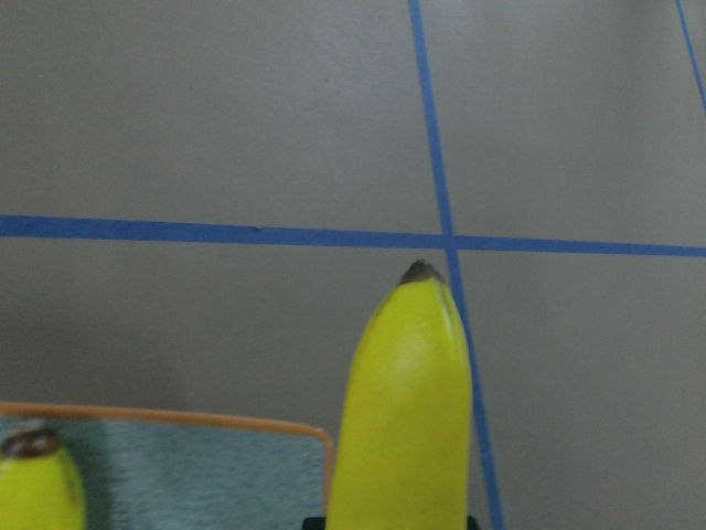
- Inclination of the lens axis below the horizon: 62 deg
